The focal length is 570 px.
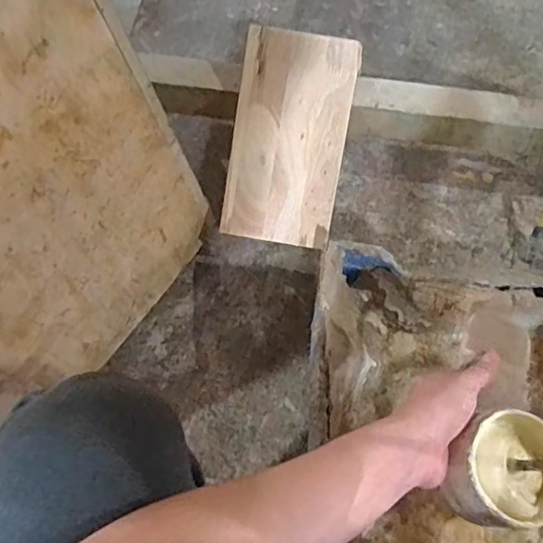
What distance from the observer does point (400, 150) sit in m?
0.851

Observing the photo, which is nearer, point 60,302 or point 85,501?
point 85,501

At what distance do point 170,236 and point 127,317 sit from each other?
4.13 inches

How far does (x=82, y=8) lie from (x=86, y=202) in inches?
6.43

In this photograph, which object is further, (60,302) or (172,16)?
(172,16)

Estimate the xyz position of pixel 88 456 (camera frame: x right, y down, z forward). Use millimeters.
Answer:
(-104, 107, 337)

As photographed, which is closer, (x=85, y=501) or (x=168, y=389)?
(x=85, y=501)

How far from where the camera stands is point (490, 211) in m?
0.791

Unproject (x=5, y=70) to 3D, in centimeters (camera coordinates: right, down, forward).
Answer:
(-17.4, -13.2, 39.2)

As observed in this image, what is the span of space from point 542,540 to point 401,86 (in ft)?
1.784

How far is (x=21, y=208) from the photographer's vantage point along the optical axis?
459 millimetres

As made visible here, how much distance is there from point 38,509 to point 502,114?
0.598m

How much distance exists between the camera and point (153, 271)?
2.189ft

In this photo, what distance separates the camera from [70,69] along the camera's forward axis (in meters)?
0.434

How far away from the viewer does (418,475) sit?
1.246 ft

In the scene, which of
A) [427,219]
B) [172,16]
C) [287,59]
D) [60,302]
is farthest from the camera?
[172,16]

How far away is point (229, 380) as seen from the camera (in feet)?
2.339

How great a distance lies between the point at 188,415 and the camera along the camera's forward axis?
2.278 ft

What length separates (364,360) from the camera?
0.643m

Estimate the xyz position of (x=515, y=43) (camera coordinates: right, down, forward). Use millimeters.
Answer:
(409, -382, 917)

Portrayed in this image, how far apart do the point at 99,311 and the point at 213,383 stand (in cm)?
17.6

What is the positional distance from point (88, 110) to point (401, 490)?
0.372 metres

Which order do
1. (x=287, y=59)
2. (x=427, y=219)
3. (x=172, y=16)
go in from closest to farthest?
(x=287, y=59) → (x=427, y=219) → (x=172, y=16)
